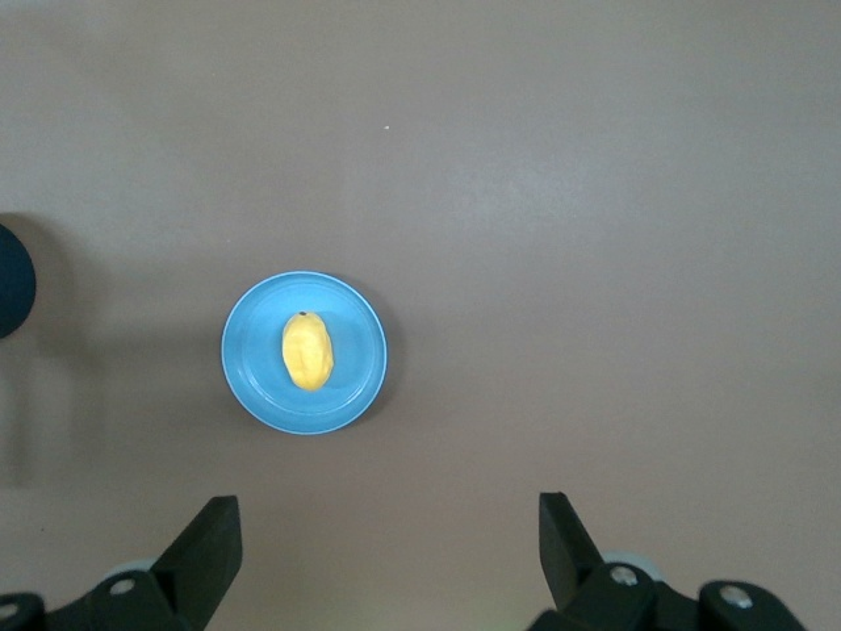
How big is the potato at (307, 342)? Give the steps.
Real span: about 8.9 cm
Edge pixels: (307, 312), (307, 391)
Span in the image = 391 - 312 = 79 px
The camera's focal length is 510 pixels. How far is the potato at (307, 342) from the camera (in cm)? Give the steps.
Depth = focal length * real span / span in the image = 510 * 8.9 / 79 = 57.5 cm
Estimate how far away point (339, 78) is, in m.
0.579
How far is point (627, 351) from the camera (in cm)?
61.6
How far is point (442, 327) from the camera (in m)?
0.616
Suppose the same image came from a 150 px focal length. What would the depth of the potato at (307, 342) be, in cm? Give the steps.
Depth = focal length * real span / span in the image = 150 * 8.9 / 79 = 16.9 cm
